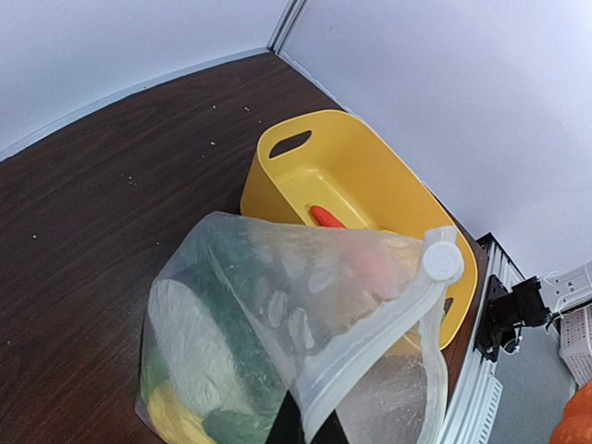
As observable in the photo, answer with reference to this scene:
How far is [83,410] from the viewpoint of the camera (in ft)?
0.70

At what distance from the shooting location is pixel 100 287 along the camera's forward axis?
280 millimetres

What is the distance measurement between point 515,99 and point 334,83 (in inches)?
15.86

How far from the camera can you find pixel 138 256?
1.033 feet

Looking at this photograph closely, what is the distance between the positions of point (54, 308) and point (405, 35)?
0.72 metres

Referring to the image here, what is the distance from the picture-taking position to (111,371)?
0.811 feet

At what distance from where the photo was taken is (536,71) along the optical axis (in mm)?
420

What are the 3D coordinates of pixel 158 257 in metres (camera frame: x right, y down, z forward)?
(-0.164, 0.030, 0.326)

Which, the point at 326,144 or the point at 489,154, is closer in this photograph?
the point at 326,144

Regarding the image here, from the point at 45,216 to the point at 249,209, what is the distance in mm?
251

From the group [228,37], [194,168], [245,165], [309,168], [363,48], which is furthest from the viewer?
[363,48]

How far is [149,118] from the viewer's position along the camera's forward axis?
1.336 ft

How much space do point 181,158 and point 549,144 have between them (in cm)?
67.7

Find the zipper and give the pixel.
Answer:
[370, 347]

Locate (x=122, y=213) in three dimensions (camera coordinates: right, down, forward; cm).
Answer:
(-21.6, -2.2, 32.8)

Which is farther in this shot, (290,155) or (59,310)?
(290,155)

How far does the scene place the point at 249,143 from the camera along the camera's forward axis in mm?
468

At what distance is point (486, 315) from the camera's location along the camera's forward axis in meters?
0.52
